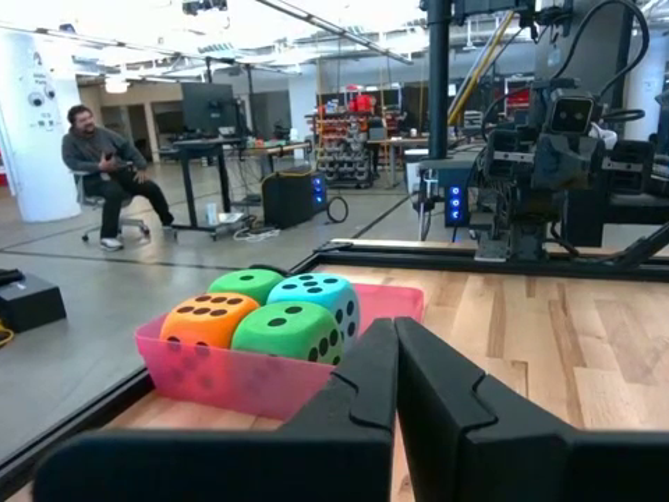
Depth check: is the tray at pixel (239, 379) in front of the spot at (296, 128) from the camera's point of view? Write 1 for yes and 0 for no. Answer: 1
